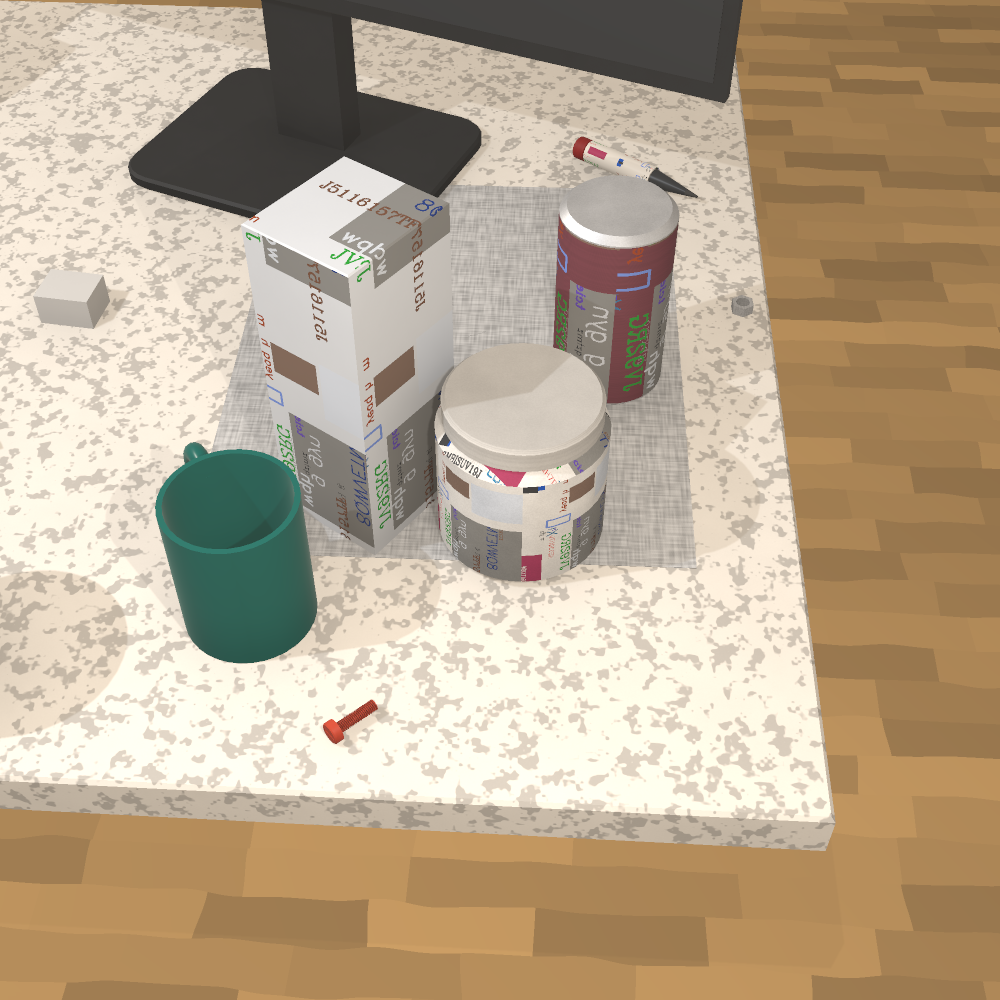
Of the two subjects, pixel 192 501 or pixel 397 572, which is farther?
pixel 397 572

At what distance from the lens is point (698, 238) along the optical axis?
36.23 inches

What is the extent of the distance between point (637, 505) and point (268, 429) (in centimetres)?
22.1

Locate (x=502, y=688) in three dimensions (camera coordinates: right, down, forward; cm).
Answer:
(0.1, 9.3, 66.3)

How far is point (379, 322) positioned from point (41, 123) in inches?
20.93

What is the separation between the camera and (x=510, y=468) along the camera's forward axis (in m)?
0.647

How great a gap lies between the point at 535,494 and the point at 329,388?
0.112 meters

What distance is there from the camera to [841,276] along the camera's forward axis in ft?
6.530

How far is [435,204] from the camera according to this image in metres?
0.623

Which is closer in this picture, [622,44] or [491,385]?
[491,385]

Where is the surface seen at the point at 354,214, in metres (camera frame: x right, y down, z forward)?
(-0.067, -0.131, 0.618)

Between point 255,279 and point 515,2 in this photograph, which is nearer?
point 255,279

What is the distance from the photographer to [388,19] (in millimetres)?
871

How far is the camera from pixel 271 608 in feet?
2.130

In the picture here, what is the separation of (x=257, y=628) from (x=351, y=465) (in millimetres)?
94

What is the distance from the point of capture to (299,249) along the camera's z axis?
59.9cm

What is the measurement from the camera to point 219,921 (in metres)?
1.292

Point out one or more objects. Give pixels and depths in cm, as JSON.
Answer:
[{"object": "jar", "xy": [522, 461], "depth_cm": 64.2}, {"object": "can", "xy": [615, 280], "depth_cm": 73.2}]
